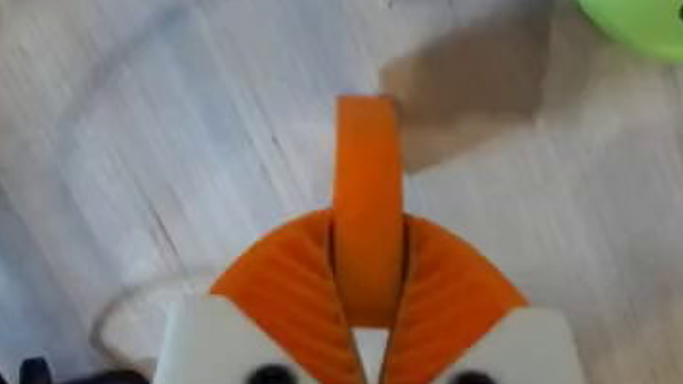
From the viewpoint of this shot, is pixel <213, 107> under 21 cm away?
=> No.
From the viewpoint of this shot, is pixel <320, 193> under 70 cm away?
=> Yes.
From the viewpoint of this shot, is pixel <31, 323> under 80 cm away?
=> Yes.
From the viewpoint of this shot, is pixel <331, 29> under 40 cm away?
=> Yes.
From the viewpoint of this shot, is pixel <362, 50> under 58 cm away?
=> Yes.
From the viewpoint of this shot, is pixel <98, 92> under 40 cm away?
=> Yes.
